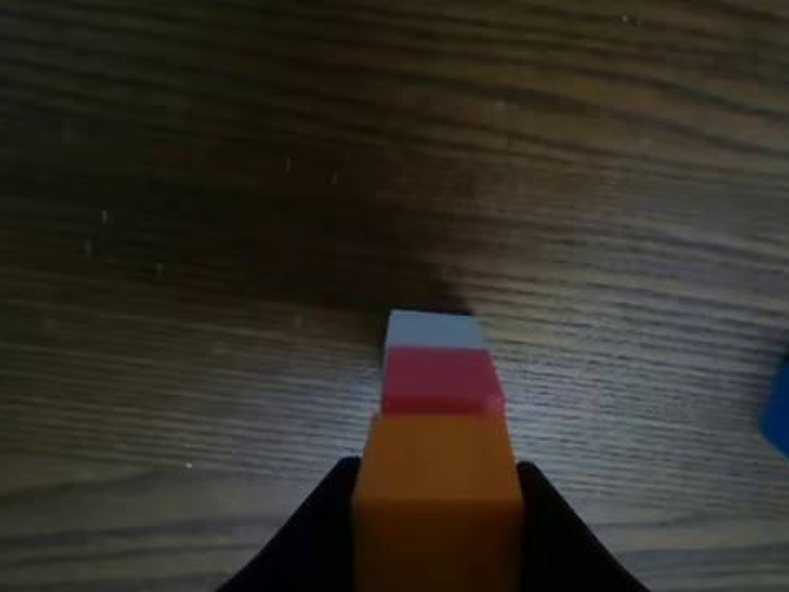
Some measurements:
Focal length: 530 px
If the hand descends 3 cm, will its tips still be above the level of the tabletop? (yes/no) yes
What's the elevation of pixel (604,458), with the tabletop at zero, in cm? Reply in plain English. Relative to the tabletop, the height of pixel (604,458) is 0.0 cm.
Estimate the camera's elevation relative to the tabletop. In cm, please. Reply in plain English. The camera is 15.2 cm above the tabletop.
